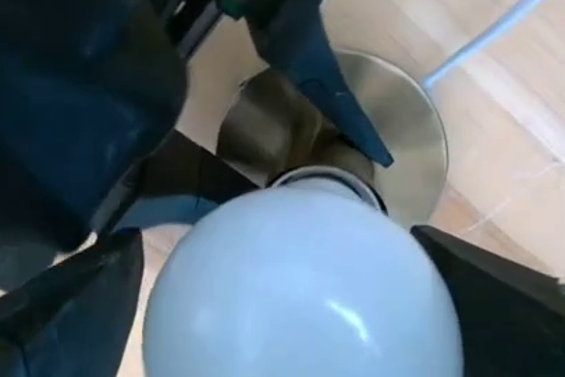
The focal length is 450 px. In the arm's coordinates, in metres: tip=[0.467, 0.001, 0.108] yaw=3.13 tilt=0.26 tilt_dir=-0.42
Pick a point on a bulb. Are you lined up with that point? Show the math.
Bulb: pixel (302, 323)
Spot straight below the gripper: (284, 248)
Offset right in the picture ≈ 0.008 m
Offset up in the picture ≈ 0.000 m
Picture right, in the arm's axes = (cos(yaw), sin(yaw)) = (cos(3.13), sin(3.13)) = (-1.000, 0.012)
Picture up, in the arm's axes = (-sin(yaw), cos(yaw)) = (-0.012, -1.000)
Move = offset right × picture right + offset up × picture up = 0.008 × (-1.000, 0.012) + 0.000 × (-0.012, -1.000) = (-0.008, 0.000) m
Target = tip + move = (0.467, 0.001) + (-0.008, 0.000) = (0.459, 0.001) m
Length of the move = √((-0.008)² + 0.000²) = 0.008 m
Lined up (within 0.02 m)? 0.008 < 0.02, so yes
